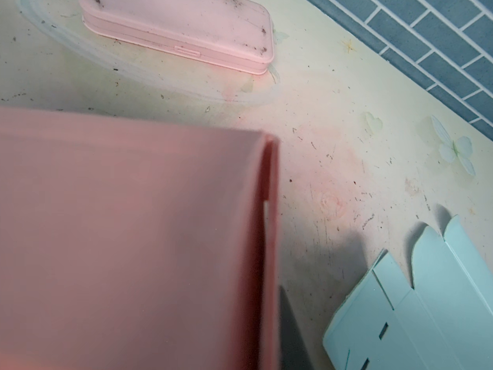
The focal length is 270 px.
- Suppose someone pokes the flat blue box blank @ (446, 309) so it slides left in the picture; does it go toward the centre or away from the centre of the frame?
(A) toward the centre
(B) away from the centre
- A
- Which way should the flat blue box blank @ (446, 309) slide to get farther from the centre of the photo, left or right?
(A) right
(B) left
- A
